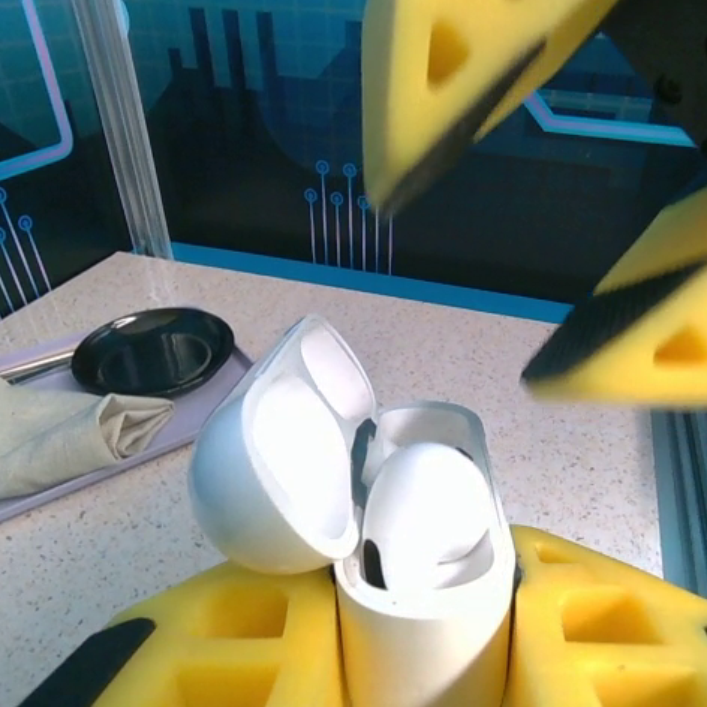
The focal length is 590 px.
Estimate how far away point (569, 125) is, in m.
0.629
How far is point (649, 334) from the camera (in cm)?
6.4
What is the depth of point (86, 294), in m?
0.703
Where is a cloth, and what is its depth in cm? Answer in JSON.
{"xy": [15, 441], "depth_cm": 46.3}
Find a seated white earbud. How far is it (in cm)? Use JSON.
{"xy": [427, 511], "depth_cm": 7.0}
